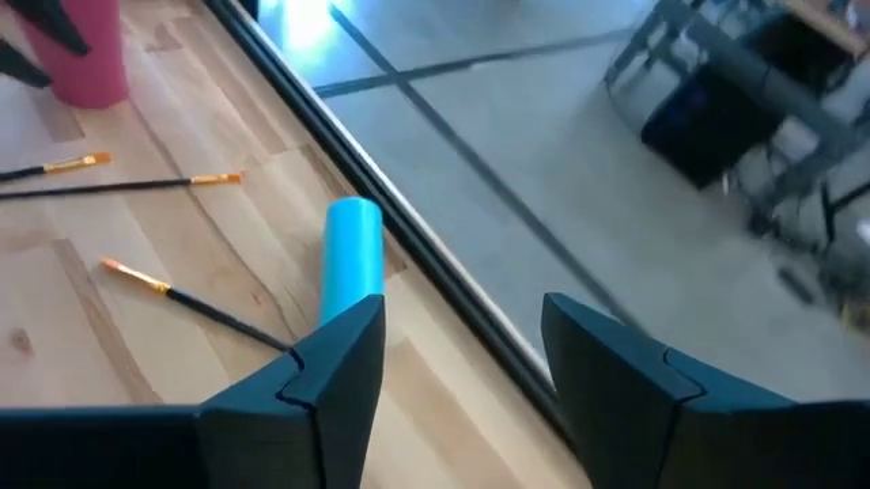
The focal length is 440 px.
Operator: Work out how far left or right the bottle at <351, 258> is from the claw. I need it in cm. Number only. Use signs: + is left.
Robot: 7.5
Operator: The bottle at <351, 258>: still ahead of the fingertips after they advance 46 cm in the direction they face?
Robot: no
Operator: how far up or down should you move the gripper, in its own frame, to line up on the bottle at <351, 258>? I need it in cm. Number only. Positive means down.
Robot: 7.9
